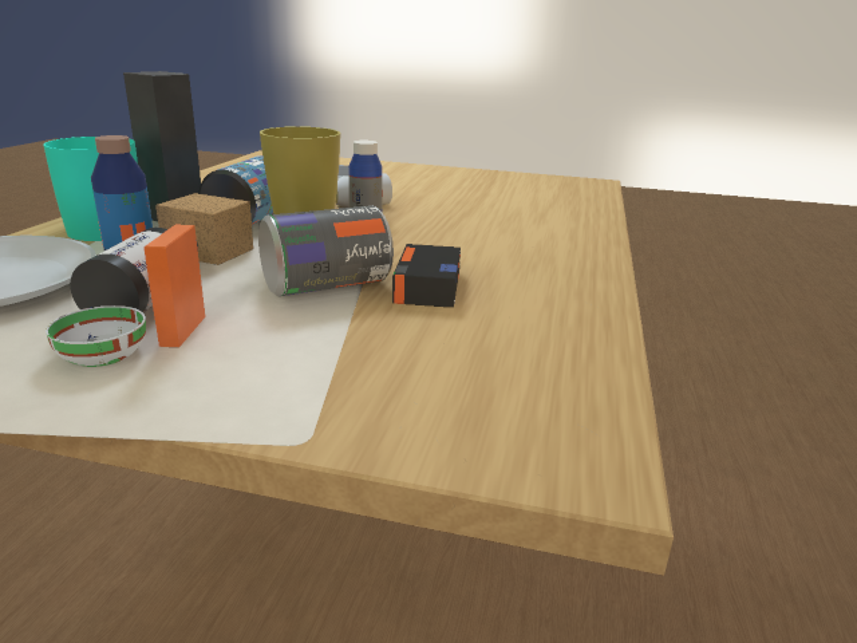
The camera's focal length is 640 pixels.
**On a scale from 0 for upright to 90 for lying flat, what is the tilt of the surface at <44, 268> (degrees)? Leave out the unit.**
90

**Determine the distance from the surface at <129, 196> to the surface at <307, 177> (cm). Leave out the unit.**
17

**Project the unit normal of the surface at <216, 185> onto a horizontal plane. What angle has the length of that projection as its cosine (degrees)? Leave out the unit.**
0

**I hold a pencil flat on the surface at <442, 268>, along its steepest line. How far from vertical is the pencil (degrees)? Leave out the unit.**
90

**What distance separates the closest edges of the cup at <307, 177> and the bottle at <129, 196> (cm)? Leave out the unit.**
12

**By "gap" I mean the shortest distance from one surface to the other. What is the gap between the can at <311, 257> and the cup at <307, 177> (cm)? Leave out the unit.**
4

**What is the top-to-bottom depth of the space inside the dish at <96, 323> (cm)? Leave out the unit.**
2

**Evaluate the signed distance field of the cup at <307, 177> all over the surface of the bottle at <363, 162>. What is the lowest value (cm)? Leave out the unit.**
10

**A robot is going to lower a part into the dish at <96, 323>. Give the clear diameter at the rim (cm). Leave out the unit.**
6

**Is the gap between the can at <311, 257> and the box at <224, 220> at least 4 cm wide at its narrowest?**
yes

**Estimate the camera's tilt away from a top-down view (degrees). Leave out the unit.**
66

